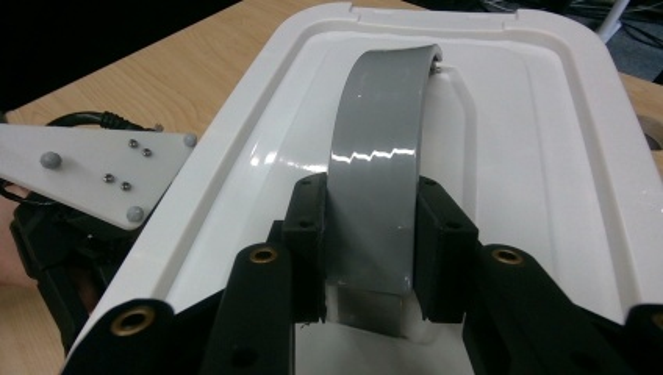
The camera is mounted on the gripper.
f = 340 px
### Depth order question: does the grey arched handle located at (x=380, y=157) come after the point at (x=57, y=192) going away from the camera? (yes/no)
no

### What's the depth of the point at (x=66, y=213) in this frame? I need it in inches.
It's 6.4 inches away.

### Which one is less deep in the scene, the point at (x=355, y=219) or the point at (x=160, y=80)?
The point at (x=355, y=219), I think.

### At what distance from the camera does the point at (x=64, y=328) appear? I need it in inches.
Its depth is about 6.5 inches.

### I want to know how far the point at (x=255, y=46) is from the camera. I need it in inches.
Close to 18.2 inches.

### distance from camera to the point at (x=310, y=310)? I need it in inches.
Its depth is about 3.2 inches.

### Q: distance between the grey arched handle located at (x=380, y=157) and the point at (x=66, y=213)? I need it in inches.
About 6.2 inches apart.

